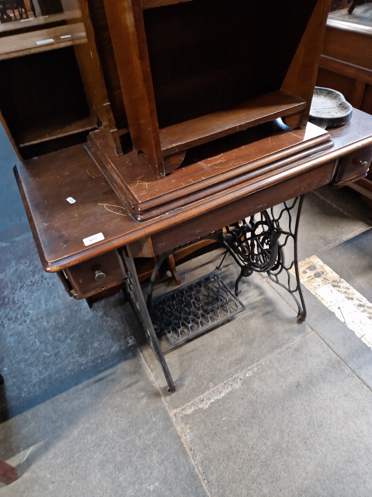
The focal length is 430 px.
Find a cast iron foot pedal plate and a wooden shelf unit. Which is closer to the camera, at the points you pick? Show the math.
Cast iron foot pedal plate: pixel (194, 307), depth ~ 168.2 cm
Wooden shelf unit: pixel (228, 121), depth ~ 105.2 cm
Depths: 105.2 < 168.2
Closer to the camera: wooden shelf unit
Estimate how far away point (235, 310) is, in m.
1.648
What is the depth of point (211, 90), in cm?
115.3
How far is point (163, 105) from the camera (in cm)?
113.3
